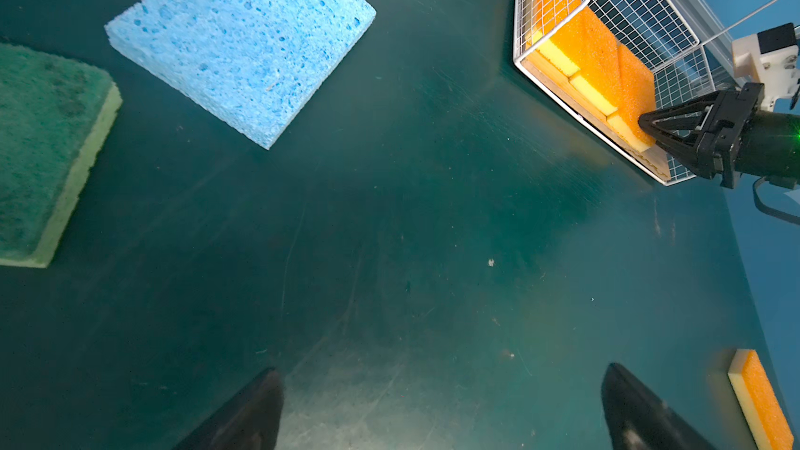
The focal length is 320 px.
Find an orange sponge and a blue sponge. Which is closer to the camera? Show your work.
Orange sponge: pixel (635, 77), depth ≈ 38.9 cm
Blue sponge: pixel (248, 30), depth ≈ 16.4 cm
Compare the depths: 16.4 < 38.9
Closer: blue sponge
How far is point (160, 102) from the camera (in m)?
0.146
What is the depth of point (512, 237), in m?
0.249
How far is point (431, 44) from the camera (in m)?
0.254
